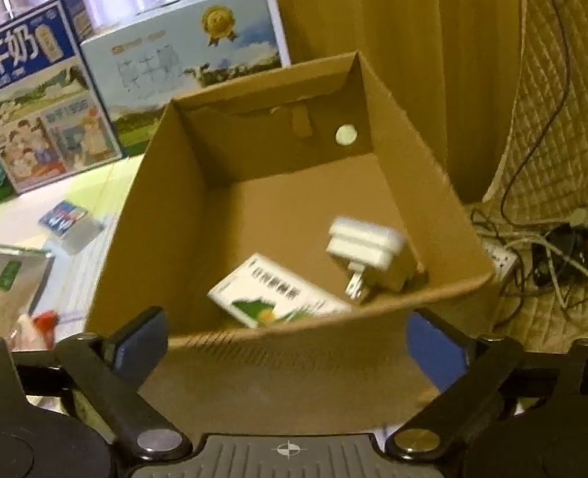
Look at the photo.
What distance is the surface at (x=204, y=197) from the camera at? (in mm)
509 mm
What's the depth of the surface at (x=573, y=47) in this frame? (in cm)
56.1 cm
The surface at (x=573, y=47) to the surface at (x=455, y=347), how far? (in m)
0.707 m
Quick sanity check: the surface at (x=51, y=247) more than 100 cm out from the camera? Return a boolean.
false
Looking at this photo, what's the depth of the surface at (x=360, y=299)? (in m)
0.351 m
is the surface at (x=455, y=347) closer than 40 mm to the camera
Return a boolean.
false
